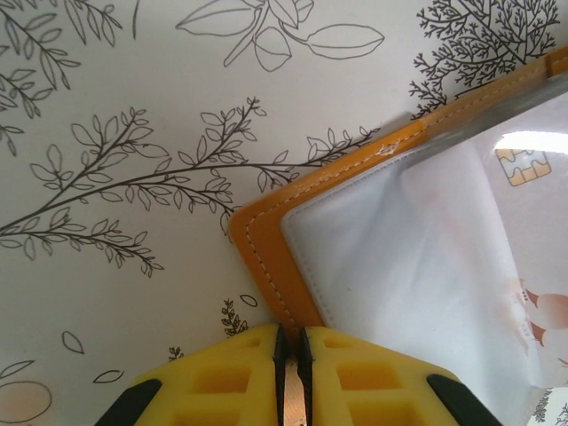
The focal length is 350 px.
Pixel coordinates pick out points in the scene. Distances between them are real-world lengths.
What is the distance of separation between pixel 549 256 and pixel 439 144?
0.156 ft

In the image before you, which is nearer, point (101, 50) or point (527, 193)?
point (101, 50)

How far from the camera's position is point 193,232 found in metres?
0.084

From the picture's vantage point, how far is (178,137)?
8.0 centimetres

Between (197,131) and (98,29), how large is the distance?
0.094 feet

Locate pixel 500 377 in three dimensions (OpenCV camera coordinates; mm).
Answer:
(71, 55, 114)

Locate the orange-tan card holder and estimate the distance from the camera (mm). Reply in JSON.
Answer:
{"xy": [266, 257], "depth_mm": 88}

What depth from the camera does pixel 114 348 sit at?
84 mm

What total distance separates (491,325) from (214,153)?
0.099 metres

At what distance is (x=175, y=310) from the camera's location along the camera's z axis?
8.6 centimetres

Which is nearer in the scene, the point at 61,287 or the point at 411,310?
the point at 61,287

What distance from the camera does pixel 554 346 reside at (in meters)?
0.109

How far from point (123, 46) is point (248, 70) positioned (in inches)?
1.08

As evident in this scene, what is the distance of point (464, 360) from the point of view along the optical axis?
108mm

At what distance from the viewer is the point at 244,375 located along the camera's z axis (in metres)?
0.067

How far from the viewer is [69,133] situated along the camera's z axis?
0.244 feet

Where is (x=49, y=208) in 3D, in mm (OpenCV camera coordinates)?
(-53, -1, 76)
